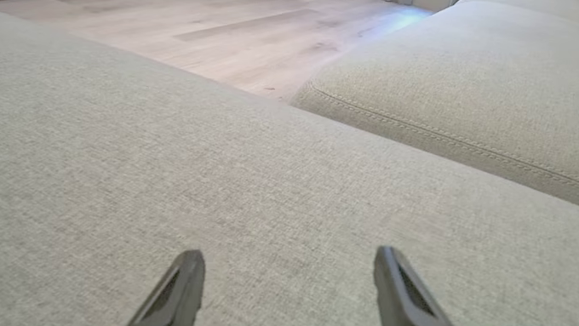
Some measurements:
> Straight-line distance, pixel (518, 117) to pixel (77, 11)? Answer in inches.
Around 77.3 inches.
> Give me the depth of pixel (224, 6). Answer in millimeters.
I'd estimate 2425 millimeters.
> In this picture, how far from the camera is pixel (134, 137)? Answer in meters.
0.219 meters.
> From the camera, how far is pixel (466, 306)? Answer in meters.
It's about 0.147 meters away.
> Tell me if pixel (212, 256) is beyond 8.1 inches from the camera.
no
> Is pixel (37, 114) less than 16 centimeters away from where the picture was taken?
no
